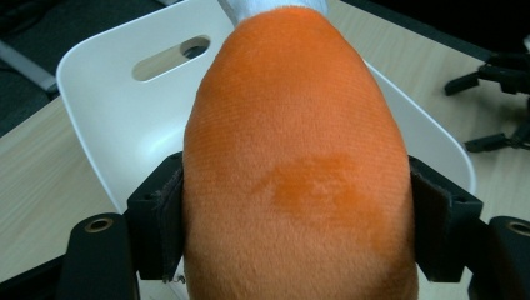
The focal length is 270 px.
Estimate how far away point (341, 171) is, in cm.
5.9
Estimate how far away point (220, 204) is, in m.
0.06
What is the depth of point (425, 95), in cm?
38.8
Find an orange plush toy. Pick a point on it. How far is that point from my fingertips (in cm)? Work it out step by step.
Where the fingertips would meet: at (288, 168), depth ≈ 11.4 cm
Orange plush toy: at (299, 214), depth ≈ 5.8 cm
Ahead = object depth - fingertip depth = 5.8 - 11.4 = -5.6 cm
Right of the fingertips ≈ -0.2 cm
Down from the fingertips ≈ 0.6 cm
Straight-line distance = √(ahead² + right² + down²) = √((-5.6)² + (-0.2)² + 0.6²) = 5.6 cm
